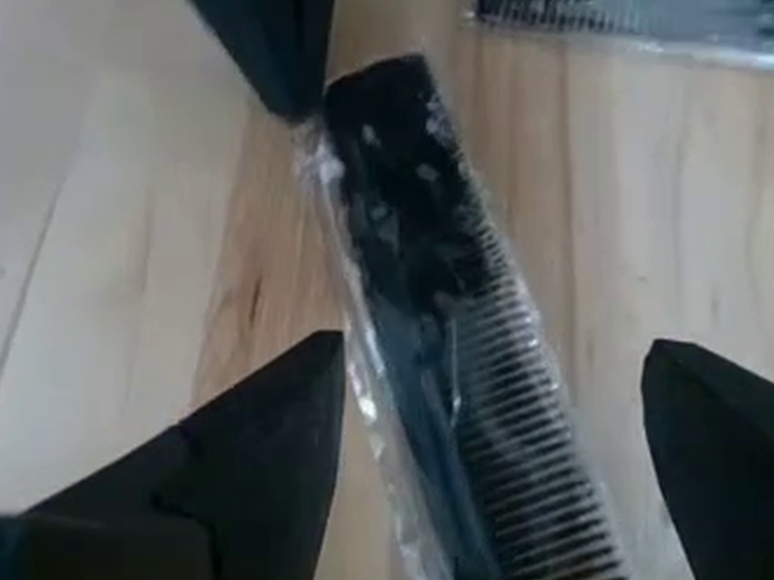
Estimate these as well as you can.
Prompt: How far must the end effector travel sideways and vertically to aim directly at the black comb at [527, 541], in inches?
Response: 0.3 to the right and 1.7 down

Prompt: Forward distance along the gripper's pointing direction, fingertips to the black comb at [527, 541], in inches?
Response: 0.5

